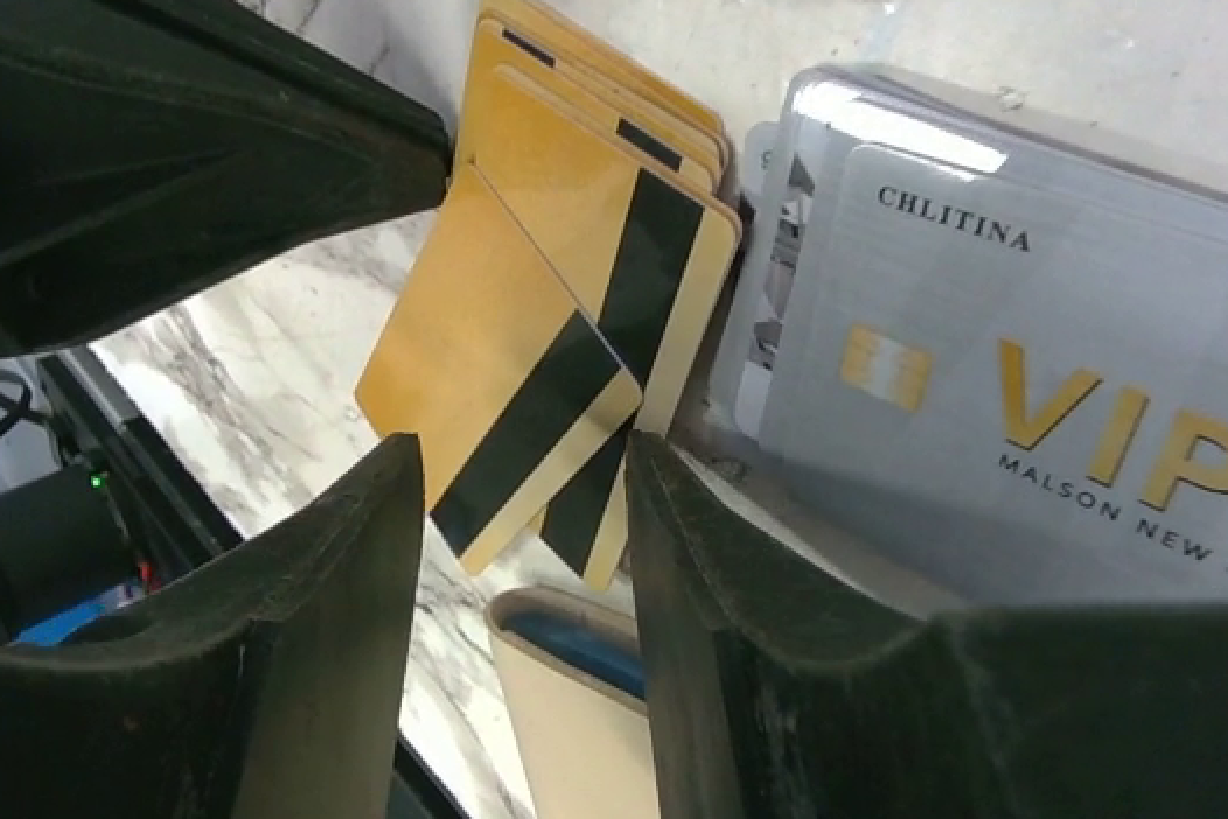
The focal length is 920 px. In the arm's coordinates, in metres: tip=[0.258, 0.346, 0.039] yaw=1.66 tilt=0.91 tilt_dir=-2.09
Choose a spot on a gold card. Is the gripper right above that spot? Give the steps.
Gold card: pixel (489, 365)
Spot straight below the gripper: (596, 414)
Error right in the image ≈ -0.028 m
Error up in the image ≈ 0.001 m
Image right, in the arm's axes = (cos(yaw), sin(yaw)) = (cos(1.66), sin(1.66)) = (-0.089, 0.996)
Image up, in the arm's axes = (-sin(yaw), cos(yaw)) = (-0.996, -0.089)
Move = error right · image right + error up · image up = -0.028 · (-0.089, 0.996) + 0.001 · (-0.996, -0.089) = (0.001, -0.028) m
New position = tip + move = (0.258, 0.346) + (0.001, -0.028) = (0.259, 0.318) m
Distance to move = √(0.001² + (-0.028)²) = 0.028 m
Lined up (within 0.02 m)? 0.028 ≥ 0.02, so no
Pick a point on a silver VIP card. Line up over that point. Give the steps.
Silver VIP card: pixel (1033, 346)
Spot straight below the gripper: (596, 414)
Error right in the image ≈ 0.068 m
Error up in the image ≈ 0.035 m
Image right, in the arm's axes = (cos(yaw), sin(yaw)) = (cos(1.66), sin(1.66)) = (-0.089, 0.996)
Image up, in the arm's axes = (-sin(yaw), cos(yaw)) = (-0.996, -0.089)
Move = error right · image right + error up · image up = 0.068 · (-0.089, 0.996) + 0.035 · (-0.996, -0.089) = (-0.041, 0.065) m
New position = tip + move = (0.258, 0.346) + (-0.041, 0.065) = (0.217, 0.411) m
Distance to move = √((-0.041)² + 0.065²) = 0.077 m
Lined up before the move (within 0.02 m)? 0.077 ≥ 0.02, so no
